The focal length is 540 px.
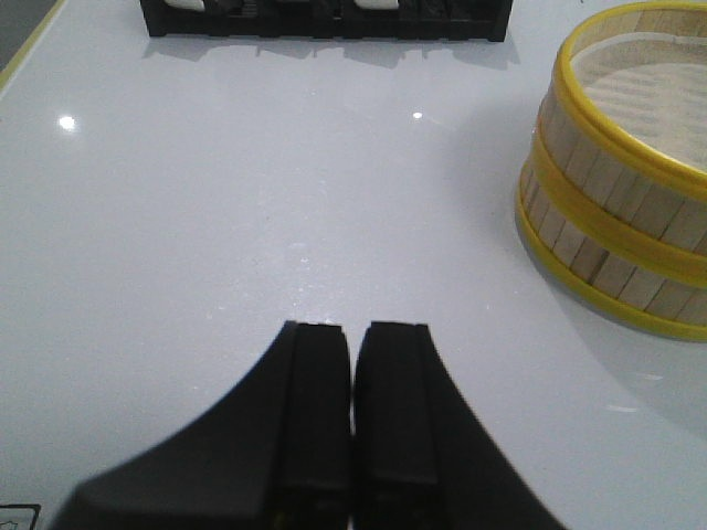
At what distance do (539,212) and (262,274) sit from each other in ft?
0.68

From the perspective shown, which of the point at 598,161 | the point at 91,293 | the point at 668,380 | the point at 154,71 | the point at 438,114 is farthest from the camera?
the point at 154,71

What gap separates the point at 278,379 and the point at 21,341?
33.7 centimetres

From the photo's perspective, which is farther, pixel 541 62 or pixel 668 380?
pixel 541 62

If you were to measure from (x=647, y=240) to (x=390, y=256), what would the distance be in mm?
171

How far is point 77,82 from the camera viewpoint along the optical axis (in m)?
0.56

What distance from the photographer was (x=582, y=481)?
0.30 m

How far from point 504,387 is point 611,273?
4.07 inches

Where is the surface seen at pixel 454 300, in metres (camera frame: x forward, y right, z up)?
(0.384, 0.071, -0.043)

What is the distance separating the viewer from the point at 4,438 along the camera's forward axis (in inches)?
12.36

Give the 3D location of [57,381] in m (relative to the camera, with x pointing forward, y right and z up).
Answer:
(0.338, -0.184, -0.087)

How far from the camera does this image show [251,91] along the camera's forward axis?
1.804 ft

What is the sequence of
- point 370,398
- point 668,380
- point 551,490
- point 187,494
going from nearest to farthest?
point 187,494, point 370,398, point 551,490, point 668,380

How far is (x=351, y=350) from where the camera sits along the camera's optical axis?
0.35m

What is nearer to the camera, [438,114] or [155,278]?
[155,278]

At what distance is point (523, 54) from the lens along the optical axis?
1.980 feet

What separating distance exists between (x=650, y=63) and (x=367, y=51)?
0.952 ft

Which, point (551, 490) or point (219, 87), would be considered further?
point (219, 87)

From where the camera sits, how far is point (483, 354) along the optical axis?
356mm

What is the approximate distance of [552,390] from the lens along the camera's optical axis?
341 mm

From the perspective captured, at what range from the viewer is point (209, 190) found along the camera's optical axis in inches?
17.83

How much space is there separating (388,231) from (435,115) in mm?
162

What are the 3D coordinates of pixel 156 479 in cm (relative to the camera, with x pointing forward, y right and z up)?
(6.5, -2.4, -2.9)
